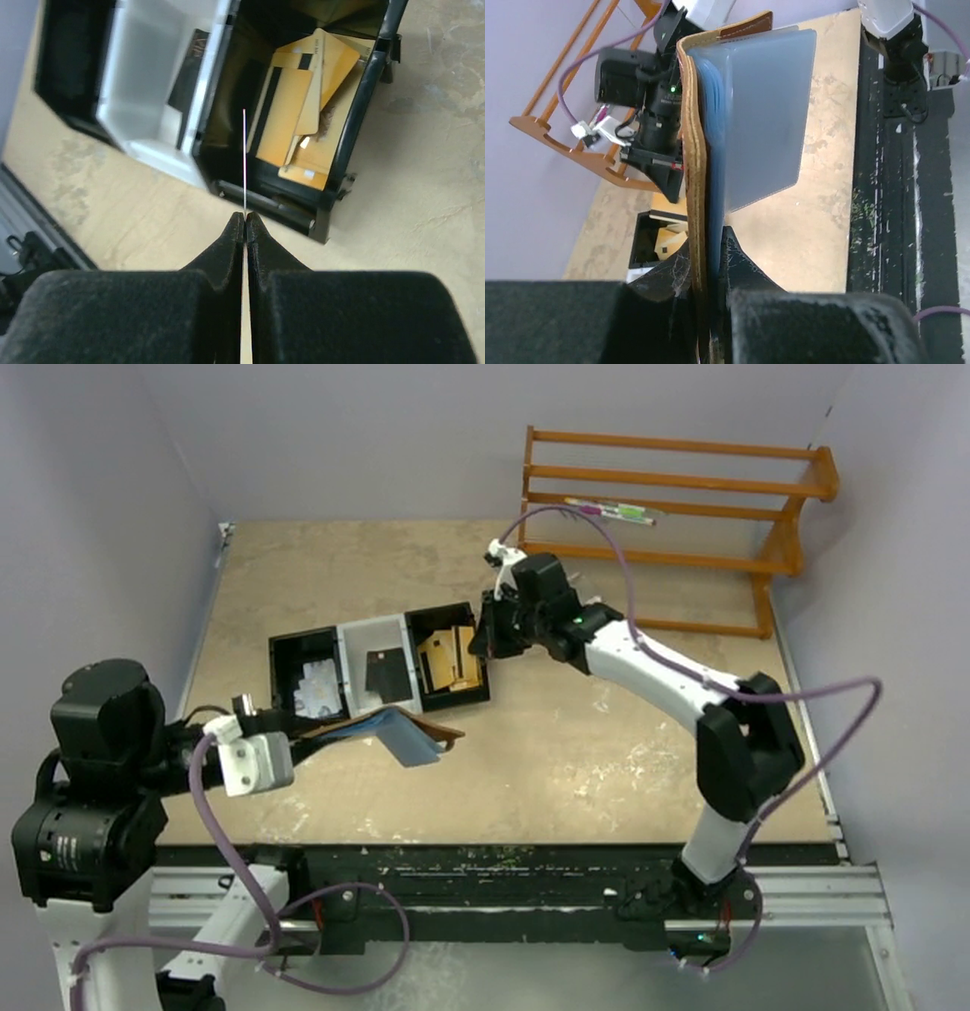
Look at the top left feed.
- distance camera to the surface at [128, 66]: 11.7 inches
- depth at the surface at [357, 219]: 10.4 inches
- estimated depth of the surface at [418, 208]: 9.5 inches
